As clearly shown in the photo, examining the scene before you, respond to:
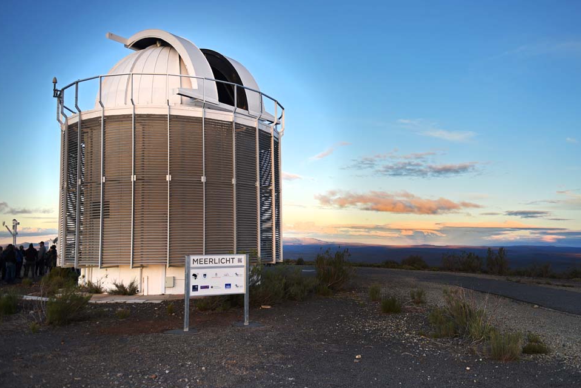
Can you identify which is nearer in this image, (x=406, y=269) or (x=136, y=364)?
(x=136, y=364)

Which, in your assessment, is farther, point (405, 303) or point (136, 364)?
point (405, 303)

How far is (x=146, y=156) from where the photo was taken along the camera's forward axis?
12.5m

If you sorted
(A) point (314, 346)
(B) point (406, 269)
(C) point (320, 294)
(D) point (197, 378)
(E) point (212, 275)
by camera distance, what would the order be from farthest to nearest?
1. (B) point (406, 269)
2. (C) point (320, 294)
3. (E) point (212, 275)
4. (A) point (314, 346)
5. (D) point (197, 378)

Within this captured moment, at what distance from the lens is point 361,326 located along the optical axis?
8663 millimetres

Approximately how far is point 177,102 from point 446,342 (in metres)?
9.51

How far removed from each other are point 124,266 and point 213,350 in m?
6.99

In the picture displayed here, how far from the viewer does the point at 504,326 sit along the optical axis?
8.40 metres

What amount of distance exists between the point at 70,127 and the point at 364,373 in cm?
1144

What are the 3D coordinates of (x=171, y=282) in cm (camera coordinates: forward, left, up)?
(1261, 317, -235)

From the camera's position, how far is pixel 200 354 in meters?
6.55

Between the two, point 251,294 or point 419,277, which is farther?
point 419,277

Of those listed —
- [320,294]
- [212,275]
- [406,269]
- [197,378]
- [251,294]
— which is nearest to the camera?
[197,378]

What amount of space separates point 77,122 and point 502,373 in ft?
40.0

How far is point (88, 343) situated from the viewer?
728 centimetres

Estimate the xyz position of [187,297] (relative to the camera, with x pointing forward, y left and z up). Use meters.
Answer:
(8.35, 1.81, -1.83)

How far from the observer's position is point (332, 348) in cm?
700

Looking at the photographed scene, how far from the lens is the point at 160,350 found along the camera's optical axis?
6.82 metres

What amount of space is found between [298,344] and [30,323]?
5.10 m

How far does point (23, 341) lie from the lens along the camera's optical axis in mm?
7409

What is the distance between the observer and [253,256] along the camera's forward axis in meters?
13.2

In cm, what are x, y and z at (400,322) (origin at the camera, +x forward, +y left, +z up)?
(893, -207, -242)

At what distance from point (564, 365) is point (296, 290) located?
21.4ft
